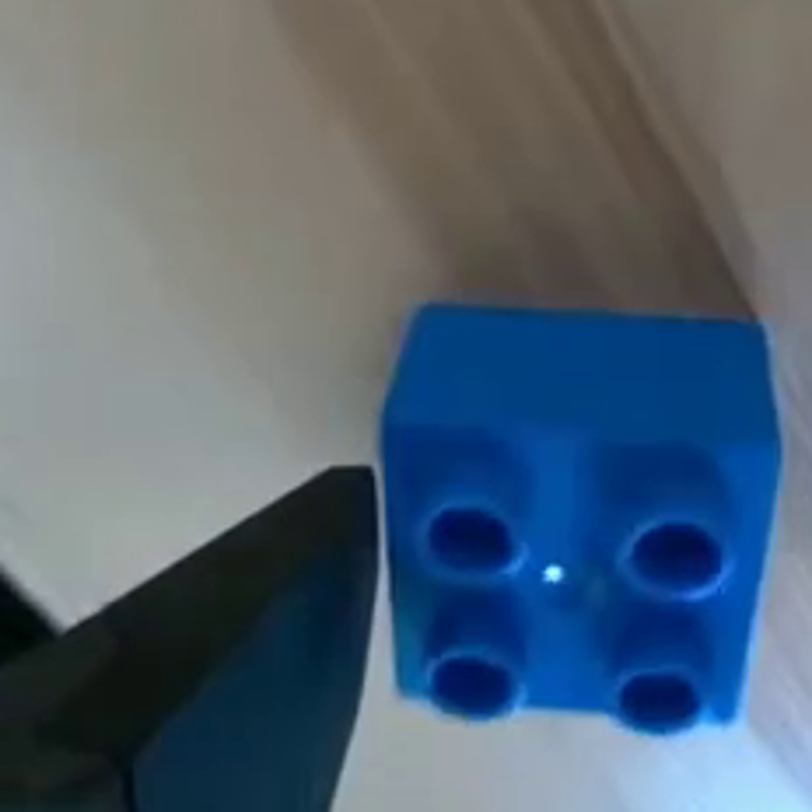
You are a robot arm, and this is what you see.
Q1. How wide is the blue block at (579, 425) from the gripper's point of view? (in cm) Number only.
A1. 3.1

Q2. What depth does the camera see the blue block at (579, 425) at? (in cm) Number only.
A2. 9.1

